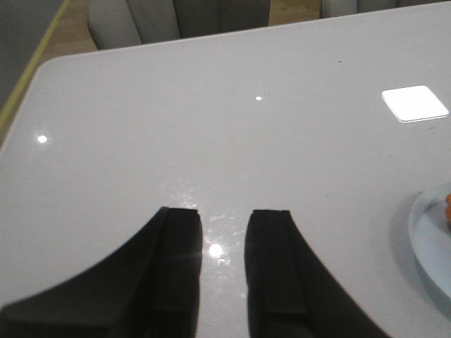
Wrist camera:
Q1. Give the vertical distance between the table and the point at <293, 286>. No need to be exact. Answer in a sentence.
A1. It's 12 inches up.

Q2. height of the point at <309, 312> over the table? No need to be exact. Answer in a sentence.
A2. Its height is 12 inches.

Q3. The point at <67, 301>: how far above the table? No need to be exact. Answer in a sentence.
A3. It's 12 inches up.

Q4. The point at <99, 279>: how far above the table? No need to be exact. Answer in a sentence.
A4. Its height is 12 inches.

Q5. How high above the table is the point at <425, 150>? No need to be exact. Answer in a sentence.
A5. Its height is 0 inches.

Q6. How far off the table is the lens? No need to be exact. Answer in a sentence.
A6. It's 15 inches up.

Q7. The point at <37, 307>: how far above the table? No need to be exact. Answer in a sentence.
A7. It's 12 inches up.

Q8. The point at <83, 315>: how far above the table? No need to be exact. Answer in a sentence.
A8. It's 12 inches up.

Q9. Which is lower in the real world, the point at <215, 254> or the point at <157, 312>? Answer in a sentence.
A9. It's the point at <215, 254>.

